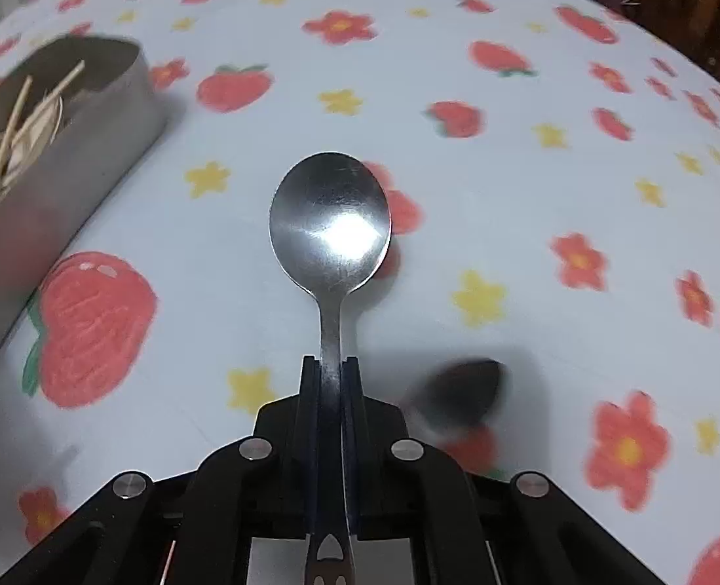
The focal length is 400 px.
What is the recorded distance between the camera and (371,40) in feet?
0.853

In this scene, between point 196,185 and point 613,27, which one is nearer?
point 196,185

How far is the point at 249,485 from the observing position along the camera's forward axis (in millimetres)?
73

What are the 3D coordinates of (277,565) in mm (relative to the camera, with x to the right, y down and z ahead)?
(-29, 106, 127)

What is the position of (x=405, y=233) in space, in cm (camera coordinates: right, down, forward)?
(2.2, -2.8, 19.0)

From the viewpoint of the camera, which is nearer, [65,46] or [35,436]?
[35,436]

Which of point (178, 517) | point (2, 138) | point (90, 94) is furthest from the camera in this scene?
point (90, 94)

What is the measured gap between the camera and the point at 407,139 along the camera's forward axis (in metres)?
0.216

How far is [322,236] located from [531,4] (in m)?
0.398

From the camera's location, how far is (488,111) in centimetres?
23.4

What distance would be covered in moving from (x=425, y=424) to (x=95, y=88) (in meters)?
0.299

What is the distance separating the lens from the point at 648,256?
0.197 meters

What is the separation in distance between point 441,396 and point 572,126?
0.210 meters

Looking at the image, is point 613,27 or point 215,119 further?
point 613,27

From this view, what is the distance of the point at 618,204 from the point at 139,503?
27.0cm

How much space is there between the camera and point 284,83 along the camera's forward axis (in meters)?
0.232

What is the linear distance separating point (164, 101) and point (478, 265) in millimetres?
219

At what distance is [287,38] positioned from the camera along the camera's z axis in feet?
0.843

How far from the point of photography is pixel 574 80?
264mm

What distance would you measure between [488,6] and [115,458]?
452 mm

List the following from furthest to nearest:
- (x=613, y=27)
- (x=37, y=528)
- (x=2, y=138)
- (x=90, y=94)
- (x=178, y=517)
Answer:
(x=613, y=27)
(x=90, y=94)
(x=2, y=138)
(x=37, y=528)
(x=178, y=517)

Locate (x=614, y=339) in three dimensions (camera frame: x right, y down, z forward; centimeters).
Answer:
(12.9, 2.5, 17.4)

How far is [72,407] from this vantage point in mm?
143
